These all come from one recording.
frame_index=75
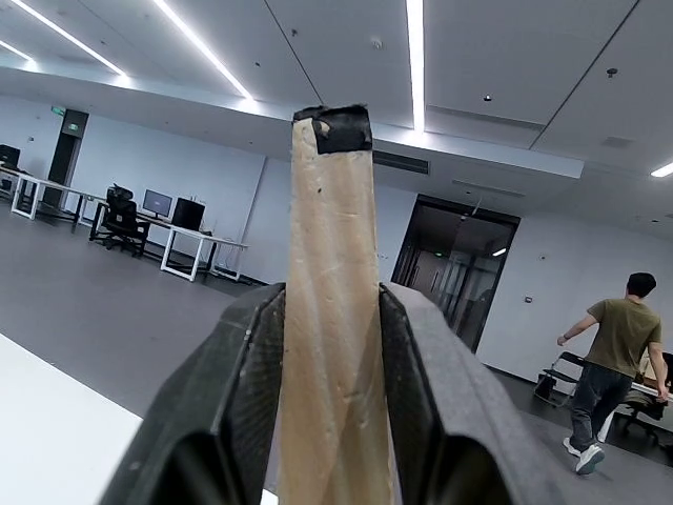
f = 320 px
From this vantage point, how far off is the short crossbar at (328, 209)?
The camera is 9.4 cm from the short crossbar at (328, 209).
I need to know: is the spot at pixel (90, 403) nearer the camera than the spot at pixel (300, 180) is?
no
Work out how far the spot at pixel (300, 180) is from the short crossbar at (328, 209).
Best guess: 1.3 cm.
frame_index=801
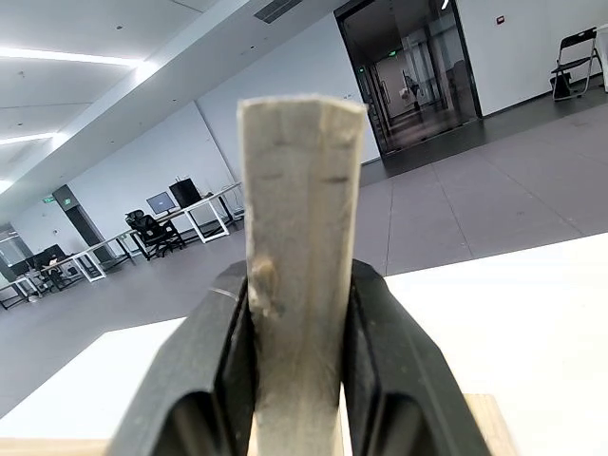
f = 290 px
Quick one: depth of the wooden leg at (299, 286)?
I'd say 6.6 cm.
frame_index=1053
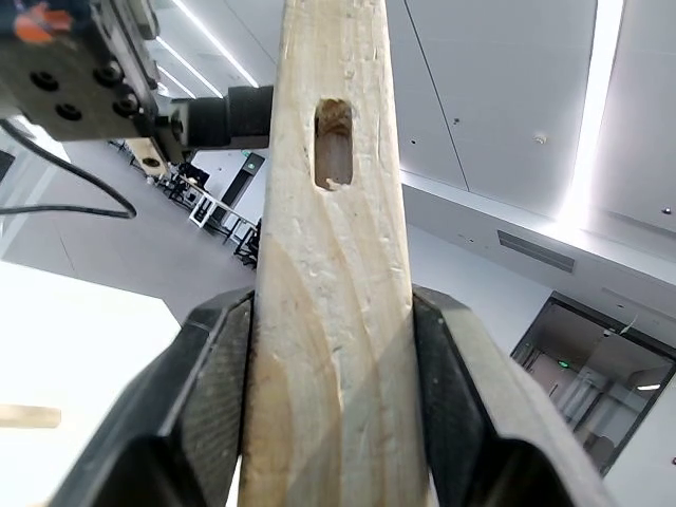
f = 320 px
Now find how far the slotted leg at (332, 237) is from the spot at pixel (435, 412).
roughly 4.9 cm
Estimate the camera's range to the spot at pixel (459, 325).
Depth: 6.7 cm.
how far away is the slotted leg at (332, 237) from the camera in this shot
About 8.8 cm from the camera.
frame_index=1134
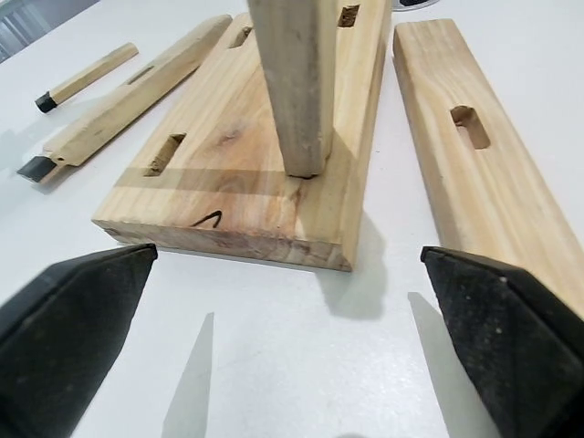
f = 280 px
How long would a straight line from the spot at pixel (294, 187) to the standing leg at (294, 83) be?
About 4.5 cm, straight-line.
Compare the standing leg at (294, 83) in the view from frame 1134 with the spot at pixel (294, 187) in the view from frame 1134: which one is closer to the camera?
The standing leg at (294, 83) in the view from frame 1134 sits closer.
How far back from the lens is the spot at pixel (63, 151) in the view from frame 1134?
Roughly 21.9 cm from the viewpoint.
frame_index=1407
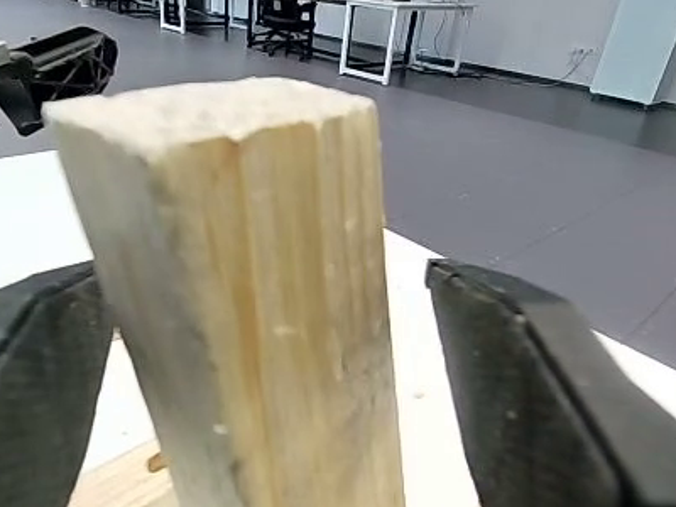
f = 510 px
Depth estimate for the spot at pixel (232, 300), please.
It's about 6.8 cm away.
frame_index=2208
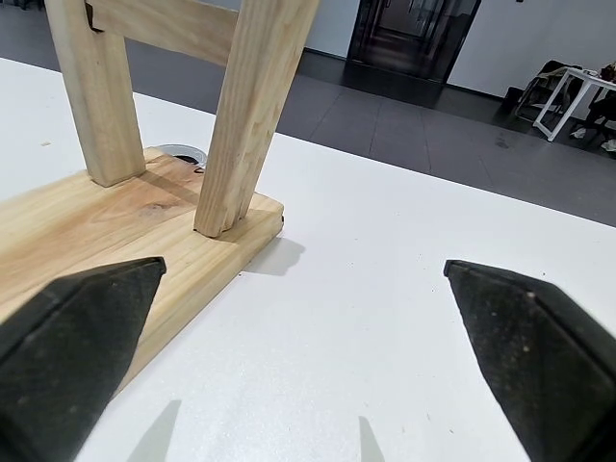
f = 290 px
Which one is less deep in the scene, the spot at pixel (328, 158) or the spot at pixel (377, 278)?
The spot at pixel (377, 278), by the look of it.
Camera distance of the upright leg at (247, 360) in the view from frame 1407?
Around 7.1 cm.
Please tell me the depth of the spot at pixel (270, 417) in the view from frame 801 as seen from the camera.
7.8 cm.
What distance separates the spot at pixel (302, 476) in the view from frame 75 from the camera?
That's 8.5 cm.
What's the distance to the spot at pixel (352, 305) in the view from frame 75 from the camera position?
It's roughly 8.9 cm from the lens.
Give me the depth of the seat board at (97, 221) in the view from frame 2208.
It's 18.7 cm away.
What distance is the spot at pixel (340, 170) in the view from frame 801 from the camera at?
Roughly 6.0 cm.
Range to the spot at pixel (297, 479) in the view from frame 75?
Somewhere near 8.5 cm.
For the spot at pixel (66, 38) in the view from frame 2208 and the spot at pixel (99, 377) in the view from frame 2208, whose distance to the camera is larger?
The spot at pixel (66, 38) in the view from frame 2208 is deeper.
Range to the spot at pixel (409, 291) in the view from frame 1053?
About 8.5 cm from the camera.
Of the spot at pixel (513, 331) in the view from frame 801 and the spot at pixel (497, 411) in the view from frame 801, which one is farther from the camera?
The spot at pixel (513, 331) in the view from frame 801 is further.
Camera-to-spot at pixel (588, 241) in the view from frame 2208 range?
It's about 32.4 cm away.
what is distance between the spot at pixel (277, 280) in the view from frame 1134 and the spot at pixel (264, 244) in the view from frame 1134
Just about 2.0 cm.
